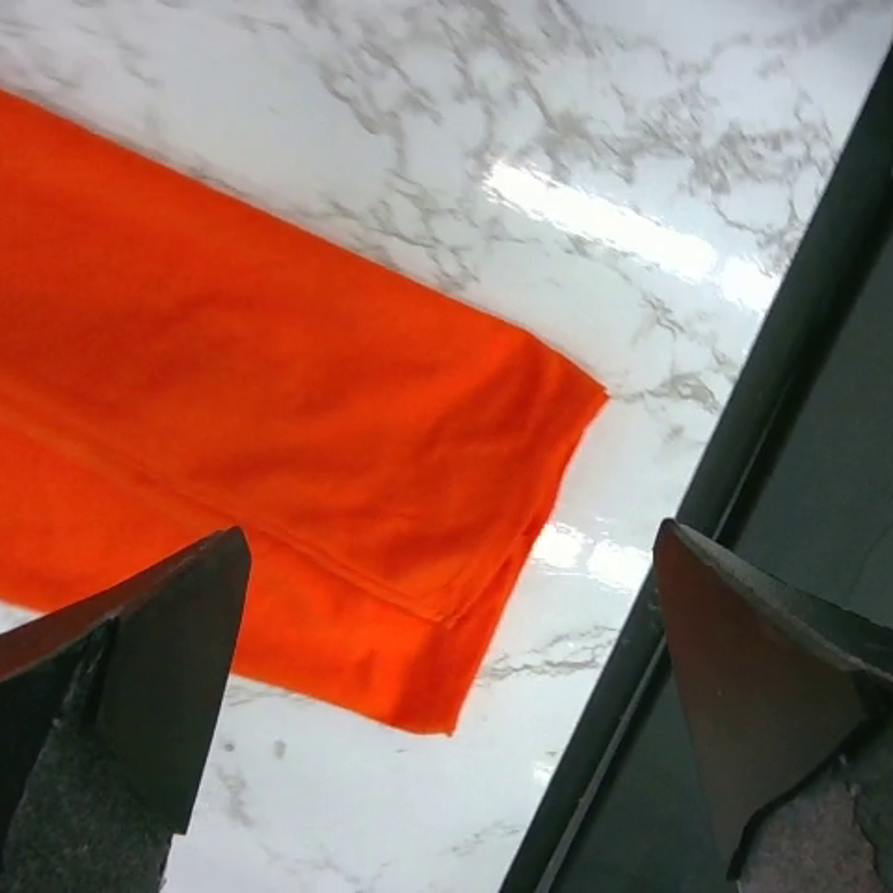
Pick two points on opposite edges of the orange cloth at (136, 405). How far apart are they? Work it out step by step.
True span: about 20.5 cm
Edge pixels: (43, 608), (232, 199)
Span in pixels = sqrt((232 - 43)^2 + (608 - 199)^2) = 451 px
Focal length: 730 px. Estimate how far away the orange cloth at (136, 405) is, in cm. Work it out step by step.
Depth = focal length * true span / span in pixels = 730 * 20.5 / 451 = 33.2 cm
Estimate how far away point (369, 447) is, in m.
0.33
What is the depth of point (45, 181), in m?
0.29
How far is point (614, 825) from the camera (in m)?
0.39
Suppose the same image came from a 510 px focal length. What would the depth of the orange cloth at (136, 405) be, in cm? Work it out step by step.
Depth = focal length * true span / span in pixels = 510 * 20.5 / 451 = 23.2 cm
